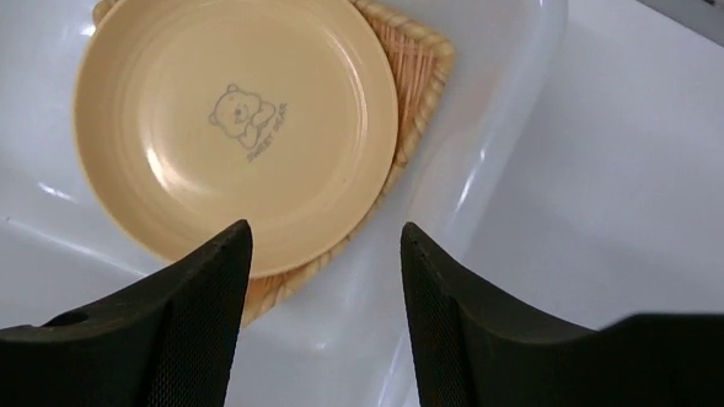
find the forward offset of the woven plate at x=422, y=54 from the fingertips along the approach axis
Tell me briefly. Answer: 15.6 centimetres.
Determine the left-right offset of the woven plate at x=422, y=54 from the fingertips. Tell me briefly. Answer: 5.1 centimetres right, more or less.
